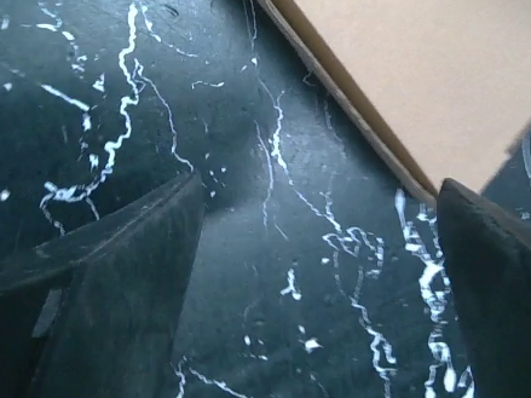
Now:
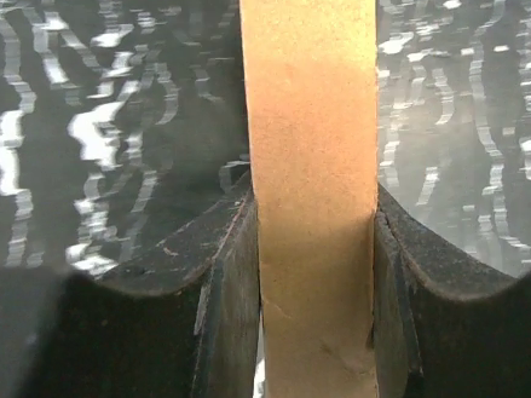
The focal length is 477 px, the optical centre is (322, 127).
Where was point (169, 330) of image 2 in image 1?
on the gripper
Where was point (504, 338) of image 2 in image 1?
on the gripper
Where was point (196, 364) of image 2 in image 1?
on the gripper
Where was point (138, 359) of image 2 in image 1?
on the gripper
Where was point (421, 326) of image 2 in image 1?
on the gripper
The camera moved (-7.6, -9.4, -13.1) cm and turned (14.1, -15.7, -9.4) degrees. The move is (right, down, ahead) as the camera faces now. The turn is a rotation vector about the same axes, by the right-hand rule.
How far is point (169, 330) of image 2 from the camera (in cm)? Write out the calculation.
Same point in image 1: it moves with the camera, so can't triangulate
Depth by eye ≈ 5.6 cm
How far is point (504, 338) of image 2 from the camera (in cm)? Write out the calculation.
Same point in image 1: it moves with the camera, so can't triangulate
Depth by eye ≈ 4.7 cm
